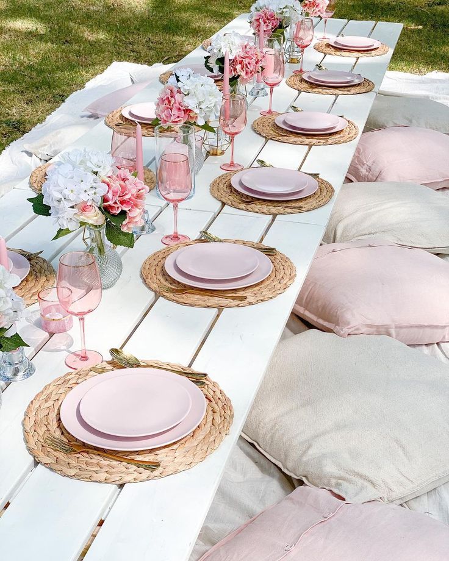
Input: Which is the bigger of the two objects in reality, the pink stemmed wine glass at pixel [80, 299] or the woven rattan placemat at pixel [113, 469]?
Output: the woven rattan placemat
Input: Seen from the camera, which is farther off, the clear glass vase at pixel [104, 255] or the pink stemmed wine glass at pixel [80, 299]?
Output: the clear glass vase
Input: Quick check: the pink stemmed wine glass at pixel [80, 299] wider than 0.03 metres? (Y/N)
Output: Y
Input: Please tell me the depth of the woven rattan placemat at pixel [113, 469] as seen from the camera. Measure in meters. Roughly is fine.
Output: about 1.9 metres
